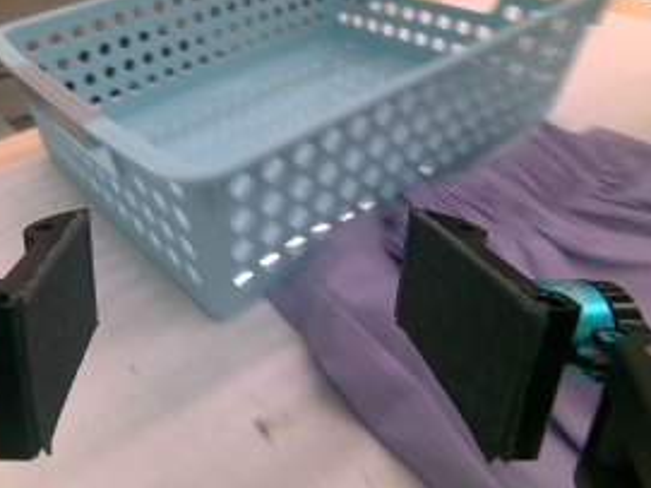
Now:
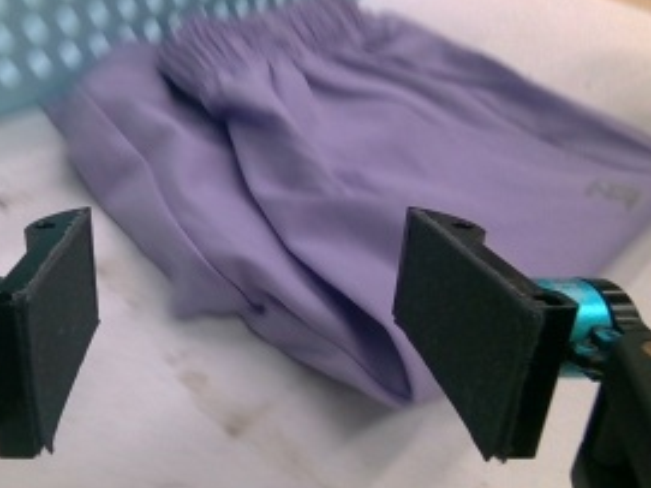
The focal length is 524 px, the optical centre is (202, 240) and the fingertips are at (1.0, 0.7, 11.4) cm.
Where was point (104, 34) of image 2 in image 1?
[327, 219]
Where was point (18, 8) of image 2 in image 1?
[258, 220]
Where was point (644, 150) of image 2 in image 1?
out of view
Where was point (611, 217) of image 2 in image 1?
out of view
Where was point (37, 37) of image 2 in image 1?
[271, 239]
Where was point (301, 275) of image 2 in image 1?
out of view
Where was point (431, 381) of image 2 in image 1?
out of view
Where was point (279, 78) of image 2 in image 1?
[534, 256]
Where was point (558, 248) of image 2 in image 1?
out of view
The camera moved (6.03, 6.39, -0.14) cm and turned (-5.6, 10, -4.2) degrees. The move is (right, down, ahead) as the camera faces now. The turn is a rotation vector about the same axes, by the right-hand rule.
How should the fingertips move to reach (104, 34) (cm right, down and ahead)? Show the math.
Same point in image 1: (327, 219)
Lens distortion: small
Without the rotation = (327, 219) rotated by (5.6, -10, 4.2) degrees = (237, 174)
Disparity in y = 174 - 34 = 140 px
Pixels from centre = 174 - 240 = -66 px
Depth = (focal length * move down - pixels from centre * move ahead) / disparity = (524 * 6.39 - (-66) * (-0.14)) / 140 = (3348.36 - 9.24) / 140 = 3339.12 / 140 = 23.9 cm
Right of the camera = (x - centre x) * depth / focal length = (104 - 202) * 23.9 / 524 = -4.5 cm
Down from the camera = (y - centre y) * depth / focal length = (34 - 240) * 23.9 / 524 = -9.4 cm
Offset = (right, down, depth) - fingertips = (-4.5, -9.4, 23.9) - (1.0, 0.7, 11.4) = (-5.5, -10.1, 12.5) cm
Between the fingers? no
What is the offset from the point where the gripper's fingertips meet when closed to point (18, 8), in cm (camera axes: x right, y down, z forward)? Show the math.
Same point in image 1: (258, 220)
Lens distortion: small
Without the rotation = (258, 220) rotated by (5.6, -10, 4.2) degrees = (170, 169)
Disparity in y = 169 - 8 = 161 px
Pixels from centre = 169 - 240 = -71 px
Depth = (focal length * move down - pixels from centre * move ahead) / disparity = (524 * 6.39 - (-71) * (-0.14)) / 161 = (3348.36 - 9.94) / 161 = 3338.42 / 161 = 20.7 cm
Right of the camera = (x - centre x) * depth / focal length = (18 - 202) * 20.7 / 524 = -7.3 cm
Down from the camera = (y - centre y) * depth / focal length = (8 - 240) * 20.7 / 524 = -9.2 cm
Offset = (right, down, depth) - fingertips = (-7.3, -9.2, 20.7) - (1.0, 0.7, 11.4) = (-8.3, -9.9, 9.3) cm
Between the fingers? no
